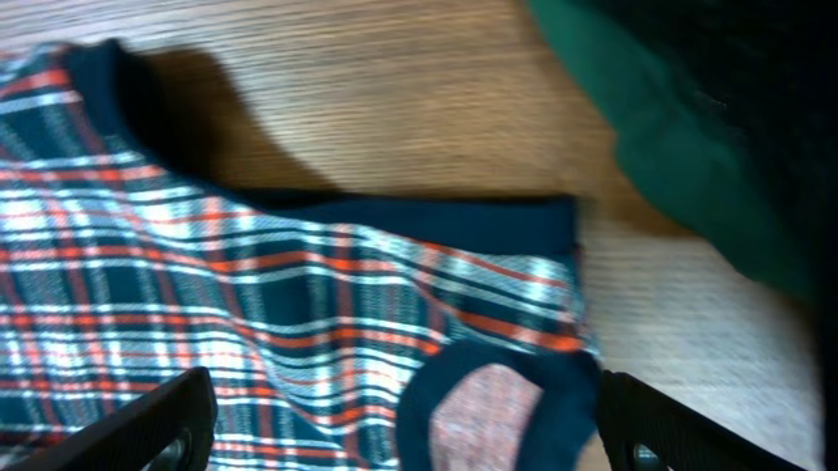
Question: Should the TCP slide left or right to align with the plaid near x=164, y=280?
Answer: My answer: left.

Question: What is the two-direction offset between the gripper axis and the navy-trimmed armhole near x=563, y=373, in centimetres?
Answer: You'd move 6.0 centimetres right and 5.1 centimetres down.

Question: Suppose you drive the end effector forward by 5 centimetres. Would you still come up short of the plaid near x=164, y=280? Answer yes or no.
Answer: yes

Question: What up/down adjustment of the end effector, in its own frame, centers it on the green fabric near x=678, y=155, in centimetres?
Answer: It's 3.7 centimetres up.

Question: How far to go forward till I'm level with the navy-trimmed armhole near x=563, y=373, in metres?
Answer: 0.061 metres forward.

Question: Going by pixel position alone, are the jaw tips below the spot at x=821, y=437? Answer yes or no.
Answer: No.

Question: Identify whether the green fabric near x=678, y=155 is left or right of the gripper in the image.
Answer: Right, I think.

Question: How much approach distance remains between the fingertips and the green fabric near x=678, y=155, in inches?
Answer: 2.6 inches from the fingertips.

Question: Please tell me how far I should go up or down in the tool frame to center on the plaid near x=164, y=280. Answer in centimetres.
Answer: You'd move 2.6 centimetres down.

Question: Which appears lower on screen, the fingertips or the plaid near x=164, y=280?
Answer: The fingertips are lower in the shot.

